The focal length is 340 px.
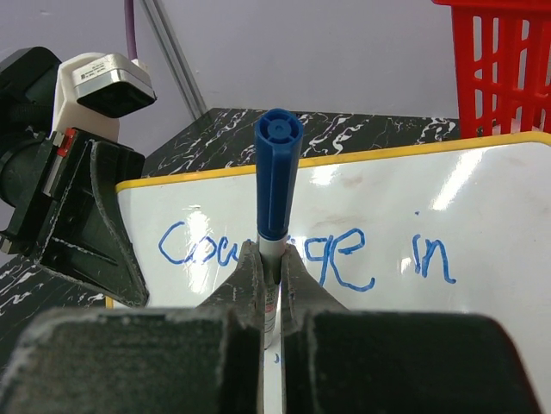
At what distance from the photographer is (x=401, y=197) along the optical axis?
194 millimetres

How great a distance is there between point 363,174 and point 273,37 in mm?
488

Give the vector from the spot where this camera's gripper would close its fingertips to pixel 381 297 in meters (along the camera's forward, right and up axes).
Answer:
(0.042, 0.060, -0.030)

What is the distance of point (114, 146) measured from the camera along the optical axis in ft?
0.80

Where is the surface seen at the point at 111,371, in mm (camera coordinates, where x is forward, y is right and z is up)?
(31, -16, -15)

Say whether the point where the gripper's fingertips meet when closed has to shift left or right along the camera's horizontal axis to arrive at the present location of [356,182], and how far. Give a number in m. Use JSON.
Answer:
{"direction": "right", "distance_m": 0.049}

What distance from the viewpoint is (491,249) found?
0.18 m

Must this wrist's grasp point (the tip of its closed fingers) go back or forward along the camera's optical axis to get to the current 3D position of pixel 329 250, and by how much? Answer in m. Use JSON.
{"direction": "forward", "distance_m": 0.053}

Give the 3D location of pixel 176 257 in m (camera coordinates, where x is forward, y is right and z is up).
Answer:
(0.232, -0.071, -0.032)

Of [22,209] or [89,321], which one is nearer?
[89,321]

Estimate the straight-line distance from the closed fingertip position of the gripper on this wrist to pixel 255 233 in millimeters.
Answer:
69

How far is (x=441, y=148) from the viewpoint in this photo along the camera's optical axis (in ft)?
0.63

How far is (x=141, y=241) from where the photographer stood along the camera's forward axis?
24.0 cm

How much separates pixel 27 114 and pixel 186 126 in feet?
1.78

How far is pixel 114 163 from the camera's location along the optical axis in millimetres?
247

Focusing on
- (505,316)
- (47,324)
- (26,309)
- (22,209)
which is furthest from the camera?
(26,309)

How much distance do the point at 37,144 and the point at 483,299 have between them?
317 mm

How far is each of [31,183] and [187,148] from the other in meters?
0.46

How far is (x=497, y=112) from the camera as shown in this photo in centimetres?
23.9

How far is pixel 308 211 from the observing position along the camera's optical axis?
209mm

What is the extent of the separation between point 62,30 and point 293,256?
65.4 centimetres

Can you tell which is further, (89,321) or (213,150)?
(213,150)

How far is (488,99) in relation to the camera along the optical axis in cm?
23.9

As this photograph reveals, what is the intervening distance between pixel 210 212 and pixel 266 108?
0.54 meters

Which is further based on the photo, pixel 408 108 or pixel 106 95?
pixel 408 108

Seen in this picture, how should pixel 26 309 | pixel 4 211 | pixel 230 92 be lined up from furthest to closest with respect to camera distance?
pixel 230 92
pixel 4 211
pixel 26 309

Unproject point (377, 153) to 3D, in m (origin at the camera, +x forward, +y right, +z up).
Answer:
(0.200, 0.059, 0.034)
